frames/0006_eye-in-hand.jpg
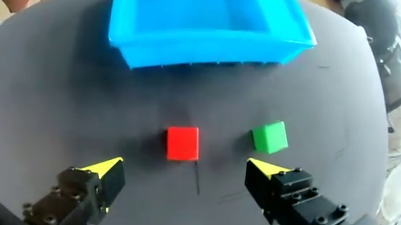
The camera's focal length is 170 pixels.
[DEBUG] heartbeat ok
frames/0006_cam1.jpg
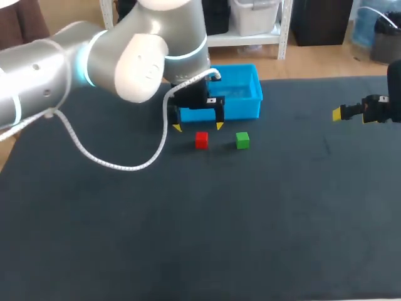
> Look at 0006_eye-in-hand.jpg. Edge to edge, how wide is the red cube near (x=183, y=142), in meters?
~0.031 m
